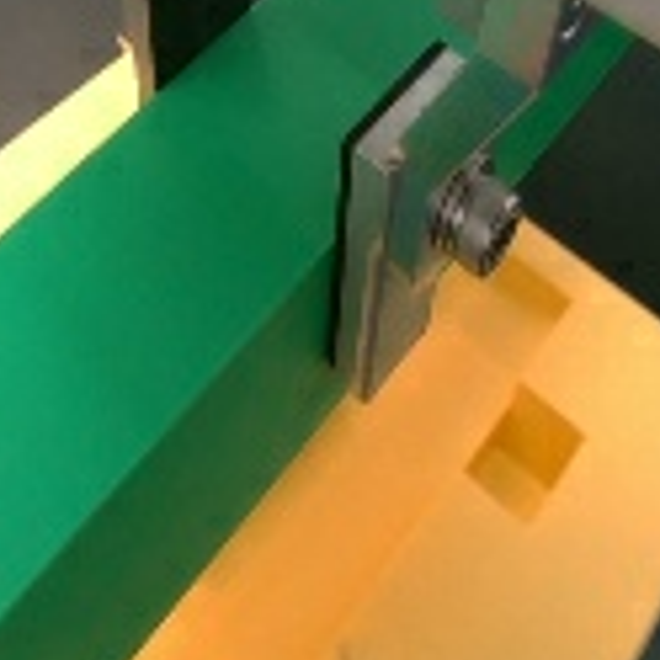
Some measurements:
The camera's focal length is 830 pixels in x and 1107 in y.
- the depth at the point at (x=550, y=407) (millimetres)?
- 252 millimetres
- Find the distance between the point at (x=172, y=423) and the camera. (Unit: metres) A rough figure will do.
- 0.11 metres
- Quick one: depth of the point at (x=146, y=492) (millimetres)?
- 106 millimetres
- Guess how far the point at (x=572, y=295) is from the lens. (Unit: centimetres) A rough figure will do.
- 28 centimetres
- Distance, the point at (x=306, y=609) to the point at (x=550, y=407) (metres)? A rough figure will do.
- 0.09 metres
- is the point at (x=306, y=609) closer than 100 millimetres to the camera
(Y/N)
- N
